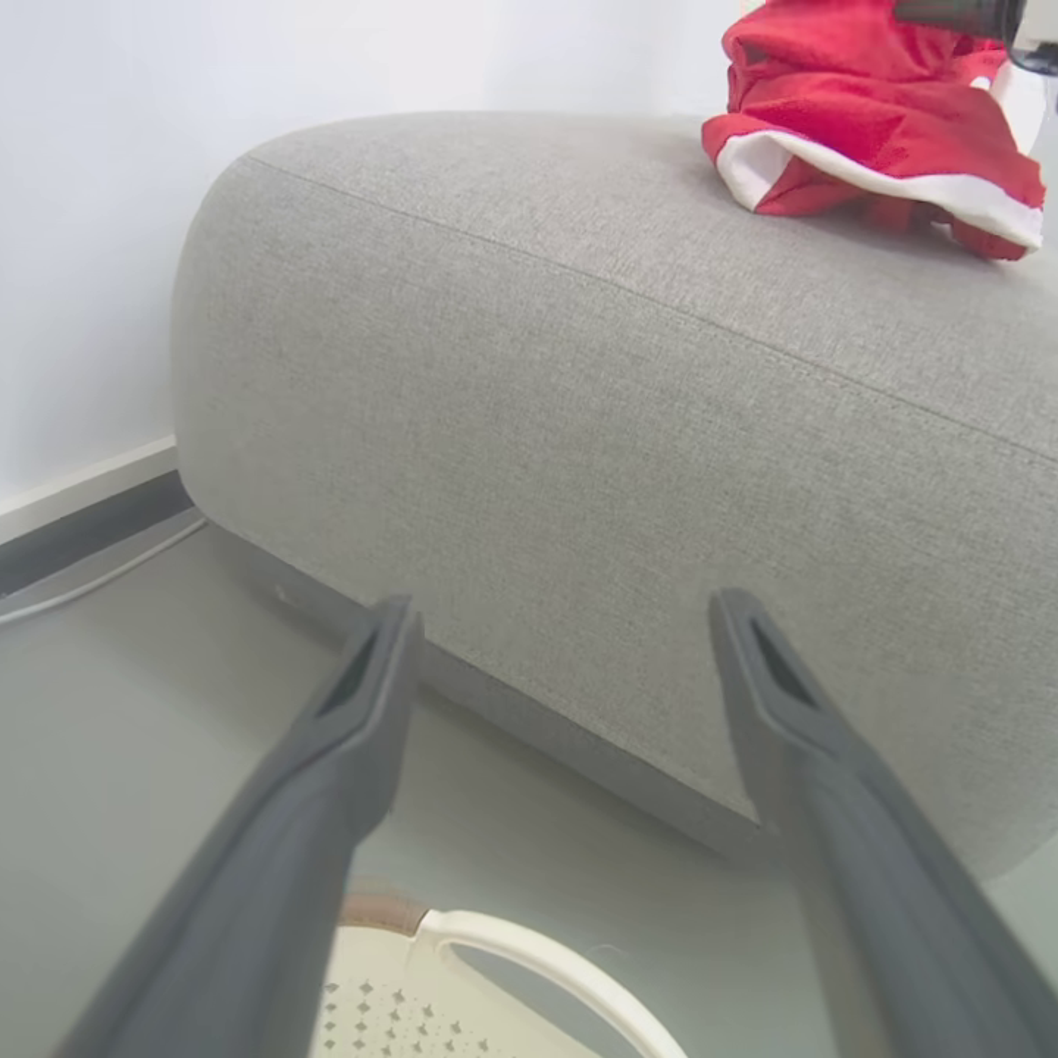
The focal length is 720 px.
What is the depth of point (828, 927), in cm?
6.8
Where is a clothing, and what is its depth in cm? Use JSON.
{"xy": [872, 116], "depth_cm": 33.6}
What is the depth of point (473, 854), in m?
0.438
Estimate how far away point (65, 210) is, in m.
0.441
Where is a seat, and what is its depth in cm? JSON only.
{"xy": [664, 443], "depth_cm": 30.3}
